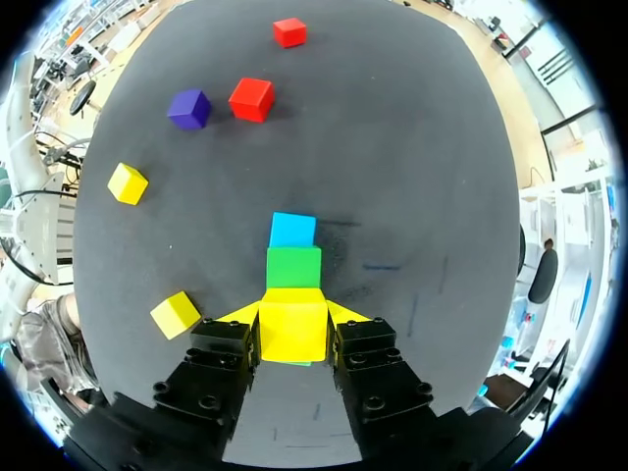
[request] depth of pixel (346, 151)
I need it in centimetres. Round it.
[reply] 17 centimetres
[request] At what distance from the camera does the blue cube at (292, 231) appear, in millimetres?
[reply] 141 millimetres
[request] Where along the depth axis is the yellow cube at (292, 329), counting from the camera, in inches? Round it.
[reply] 4 inches
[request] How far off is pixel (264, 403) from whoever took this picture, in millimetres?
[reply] 160 millimetres
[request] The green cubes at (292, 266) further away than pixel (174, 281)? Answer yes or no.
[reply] no
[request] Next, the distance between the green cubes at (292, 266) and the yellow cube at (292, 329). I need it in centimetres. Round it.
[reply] 4 centimetres
